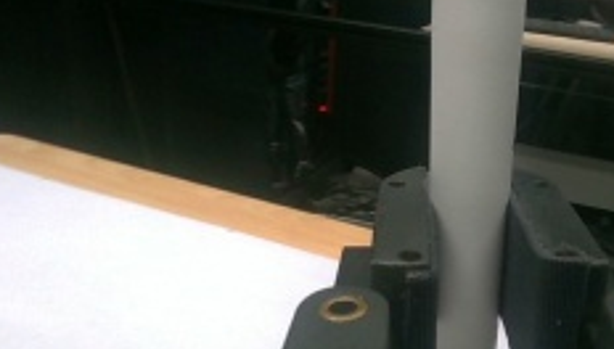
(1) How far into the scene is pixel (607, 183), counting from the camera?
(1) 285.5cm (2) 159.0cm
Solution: (2)
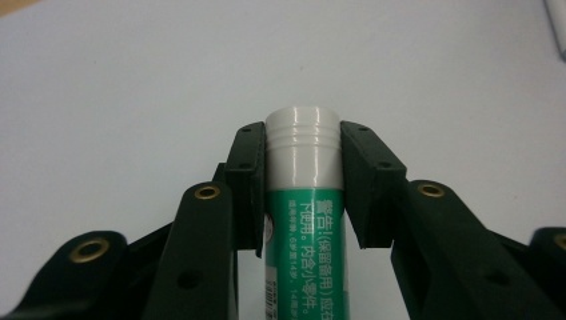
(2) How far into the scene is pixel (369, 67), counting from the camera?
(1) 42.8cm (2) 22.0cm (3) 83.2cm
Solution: (2)
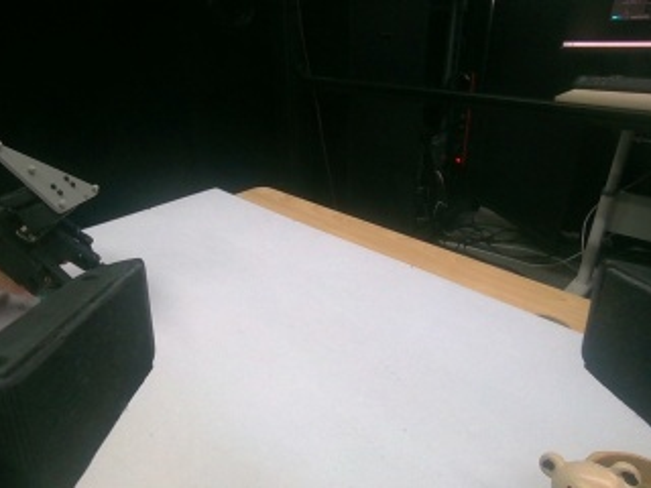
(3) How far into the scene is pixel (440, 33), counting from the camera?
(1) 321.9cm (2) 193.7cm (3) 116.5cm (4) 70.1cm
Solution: (2)
